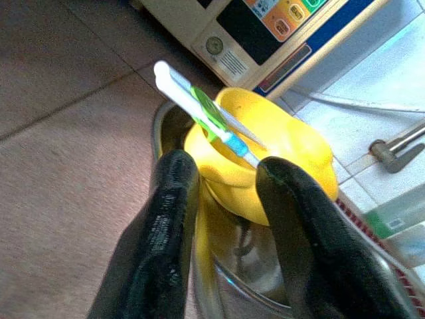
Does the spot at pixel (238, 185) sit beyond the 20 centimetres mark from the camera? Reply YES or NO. NO.
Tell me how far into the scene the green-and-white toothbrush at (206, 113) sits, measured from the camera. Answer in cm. Somewhere near 12.9 centimetres.
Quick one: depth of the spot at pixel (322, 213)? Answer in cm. Approximately 6.5 centimetres.
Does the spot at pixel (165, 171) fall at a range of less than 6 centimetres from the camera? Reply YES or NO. NO.
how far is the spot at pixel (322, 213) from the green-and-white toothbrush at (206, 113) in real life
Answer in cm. Just about 7.9 centimetres.
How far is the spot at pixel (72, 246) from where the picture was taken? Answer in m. The spot at pixel (72, 246) sits about 0.105 metres away.
